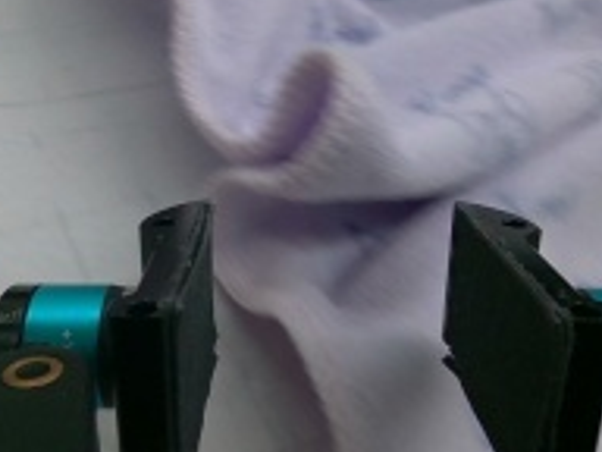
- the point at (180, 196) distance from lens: 5.8 inches
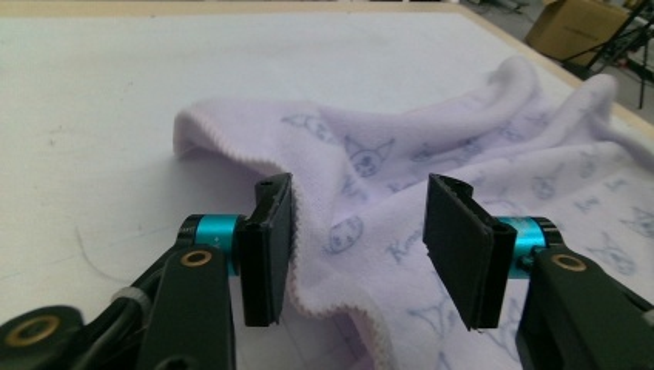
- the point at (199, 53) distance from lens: 10.0 inches
